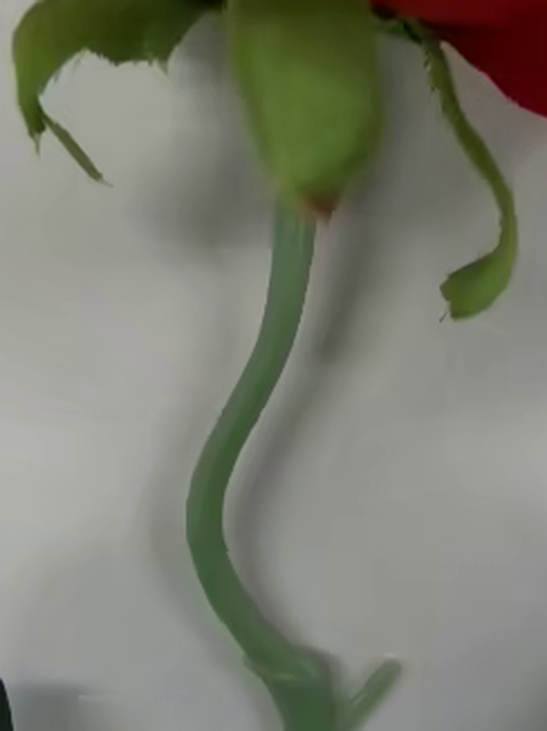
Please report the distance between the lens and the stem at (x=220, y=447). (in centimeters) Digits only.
11.0
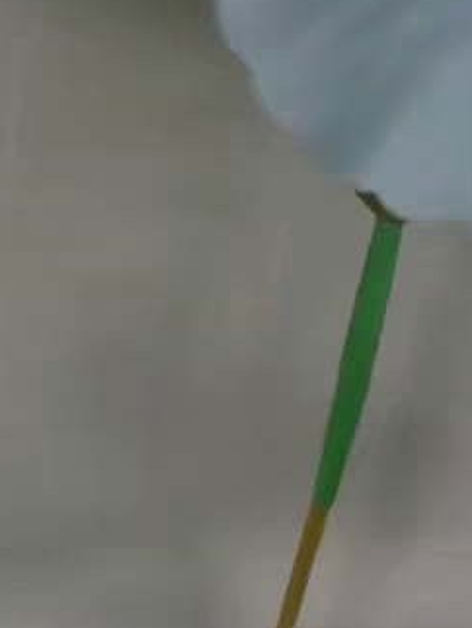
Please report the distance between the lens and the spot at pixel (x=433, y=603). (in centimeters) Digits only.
13.6
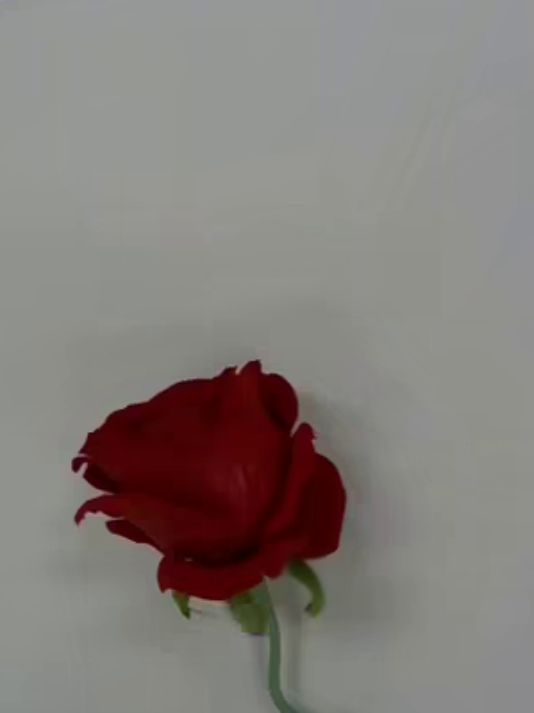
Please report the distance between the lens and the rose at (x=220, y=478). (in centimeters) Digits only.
21.5
